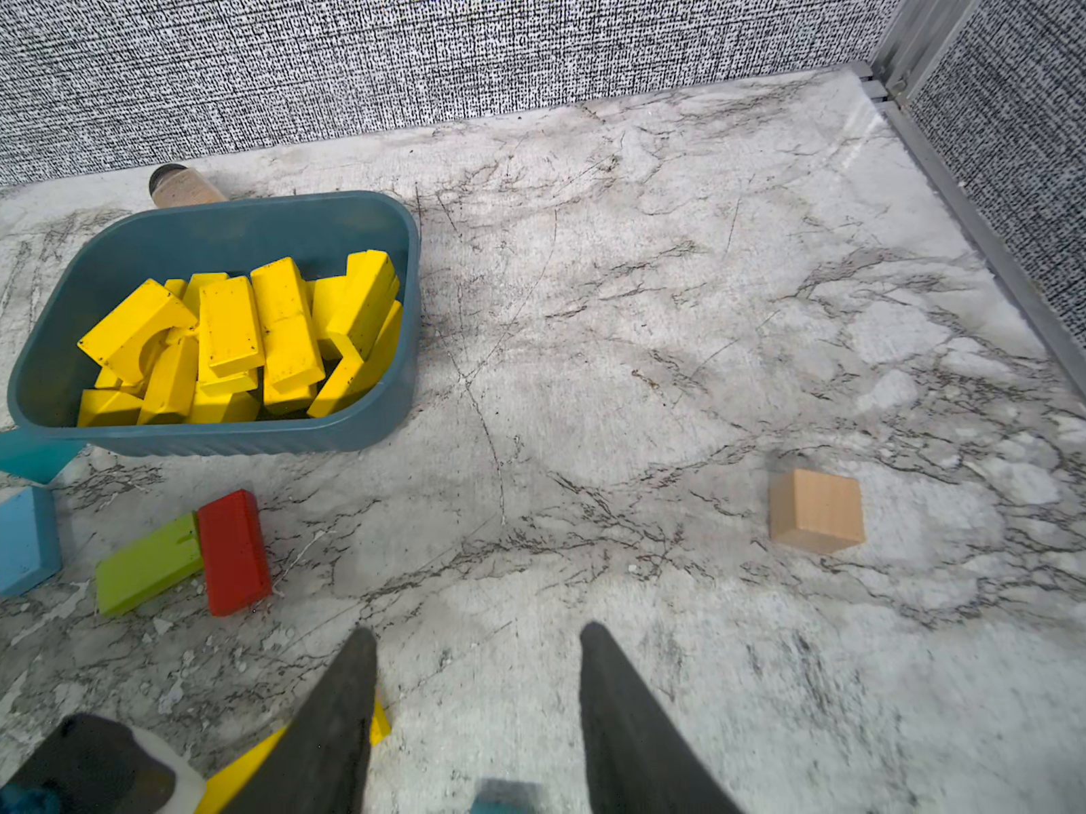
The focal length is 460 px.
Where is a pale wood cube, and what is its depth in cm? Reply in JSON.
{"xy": [816, 511], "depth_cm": 22.3}
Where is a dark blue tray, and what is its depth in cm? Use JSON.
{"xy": [211, 443], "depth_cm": 26.4}
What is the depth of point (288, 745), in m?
0.064
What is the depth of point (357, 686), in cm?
7.6
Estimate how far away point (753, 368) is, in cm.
29.2
